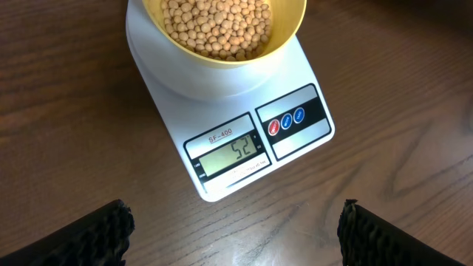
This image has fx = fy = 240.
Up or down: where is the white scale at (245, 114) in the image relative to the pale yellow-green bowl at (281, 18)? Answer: down
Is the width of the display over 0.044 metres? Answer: nope
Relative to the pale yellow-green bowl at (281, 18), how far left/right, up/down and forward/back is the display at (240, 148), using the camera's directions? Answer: left by 0.035 metres, down by 0.110 metres, forward by 0.024 metres
